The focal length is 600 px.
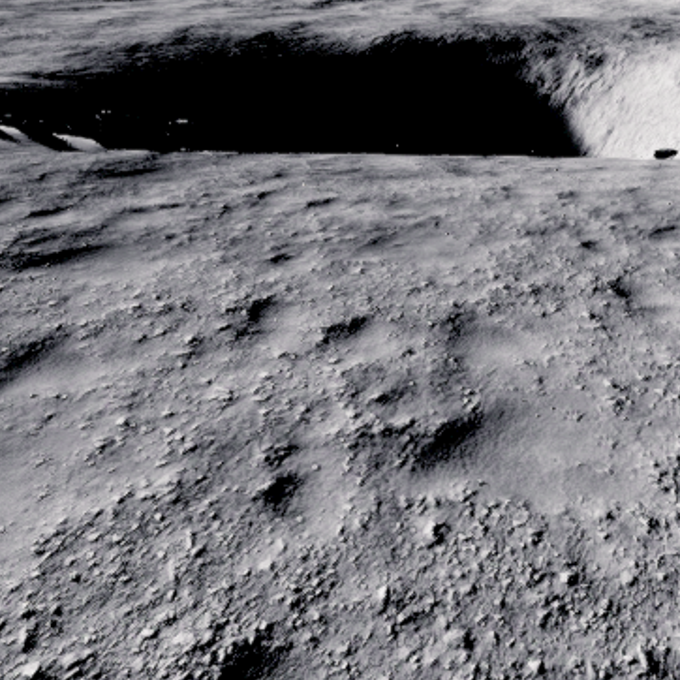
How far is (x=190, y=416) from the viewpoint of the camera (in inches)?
194

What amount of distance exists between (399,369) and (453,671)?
284 centimetres

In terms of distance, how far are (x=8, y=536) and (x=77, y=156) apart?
10.3m

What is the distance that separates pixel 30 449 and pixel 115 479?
0.81 meters

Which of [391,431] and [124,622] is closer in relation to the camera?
[124,622]

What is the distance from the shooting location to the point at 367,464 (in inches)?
172

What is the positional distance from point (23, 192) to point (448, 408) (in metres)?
8.67

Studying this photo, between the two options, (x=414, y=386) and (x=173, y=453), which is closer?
(x=173, y=453)

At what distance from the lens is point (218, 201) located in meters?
9.75

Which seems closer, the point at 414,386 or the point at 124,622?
the point at 124,622

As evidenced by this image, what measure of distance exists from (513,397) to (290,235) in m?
4.45

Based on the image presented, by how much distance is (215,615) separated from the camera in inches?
132

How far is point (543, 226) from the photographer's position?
28.2 ft

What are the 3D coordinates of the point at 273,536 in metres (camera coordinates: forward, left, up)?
(3.82, 0.41, -1.25)

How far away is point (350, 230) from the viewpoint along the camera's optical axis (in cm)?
857

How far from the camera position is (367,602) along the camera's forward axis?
3376 millimetres

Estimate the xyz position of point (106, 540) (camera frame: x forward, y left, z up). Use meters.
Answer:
(3.85, 1.46, -1.27)

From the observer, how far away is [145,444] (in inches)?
183

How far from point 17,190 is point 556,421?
961 centimetres

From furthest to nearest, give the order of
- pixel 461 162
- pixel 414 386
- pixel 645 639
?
pixel 461 162, pixel 414 386, pixel 645 639

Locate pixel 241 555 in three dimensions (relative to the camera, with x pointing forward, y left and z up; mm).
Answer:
(3705, 594, -1328)

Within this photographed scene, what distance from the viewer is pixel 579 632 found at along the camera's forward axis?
3149mm

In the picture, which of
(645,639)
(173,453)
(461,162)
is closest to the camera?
(645,639)
